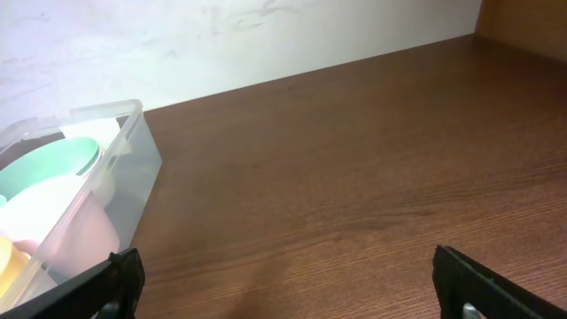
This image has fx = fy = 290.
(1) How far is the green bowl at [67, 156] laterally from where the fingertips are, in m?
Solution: left 0.29m
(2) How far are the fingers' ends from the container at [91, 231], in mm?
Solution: 235mm
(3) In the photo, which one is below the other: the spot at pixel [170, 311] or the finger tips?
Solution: the spot at pixel [170, 311]
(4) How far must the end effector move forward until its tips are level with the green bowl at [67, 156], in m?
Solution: 0.28m
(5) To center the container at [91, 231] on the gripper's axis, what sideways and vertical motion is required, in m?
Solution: left 0.17m; down 0.09m
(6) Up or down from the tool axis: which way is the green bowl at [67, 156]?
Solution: down
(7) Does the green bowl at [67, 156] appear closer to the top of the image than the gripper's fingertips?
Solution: yes
